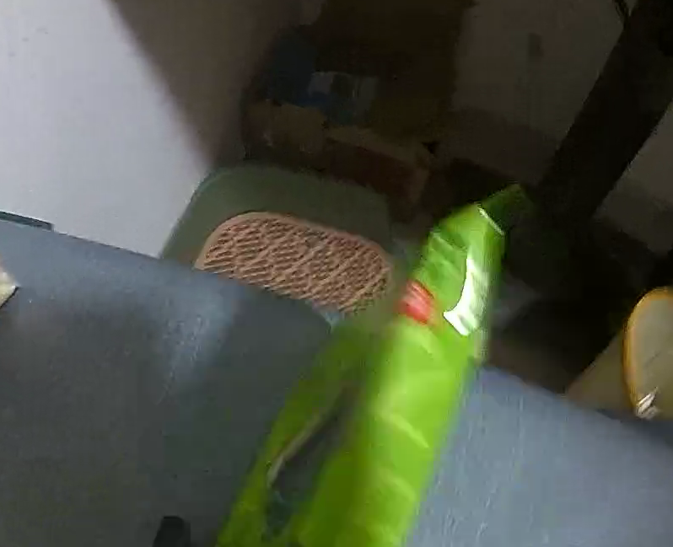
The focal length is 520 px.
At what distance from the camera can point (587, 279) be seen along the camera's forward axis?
0.854 meters

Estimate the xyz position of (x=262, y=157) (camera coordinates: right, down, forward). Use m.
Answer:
(-0.125, -0.212, 0.914)

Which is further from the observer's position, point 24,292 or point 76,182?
point 76,182

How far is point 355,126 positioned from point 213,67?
278 mm

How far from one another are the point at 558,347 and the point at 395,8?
27.73 inches

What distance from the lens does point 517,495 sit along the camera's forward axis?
13.3 centimetres

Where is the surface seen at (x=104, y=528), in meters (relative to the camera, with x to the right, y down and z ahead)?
(-0.059, 0.064, 0.111)

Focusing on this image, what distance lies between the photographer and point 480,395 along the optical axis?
0.149m

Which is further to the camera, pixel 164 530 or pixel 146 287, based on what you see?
pixel 146 287

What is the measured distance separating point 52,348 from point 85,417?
26 millimetres

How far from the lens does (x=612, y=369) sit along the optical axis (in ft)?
1.882

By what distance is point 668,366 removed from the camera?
65.4 cm

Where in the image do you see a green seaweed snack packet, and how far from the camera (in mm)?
(385,404), 77 mm

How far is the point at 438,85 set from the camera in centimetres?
104.4

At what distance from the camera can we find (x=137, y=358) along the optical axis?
0.140 metres

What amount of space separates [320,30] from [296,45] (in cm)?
7.2

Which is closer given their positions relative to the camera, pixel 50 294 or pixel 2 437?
pixel 2 437

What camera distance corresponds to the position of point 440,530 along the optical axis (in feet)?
0.409
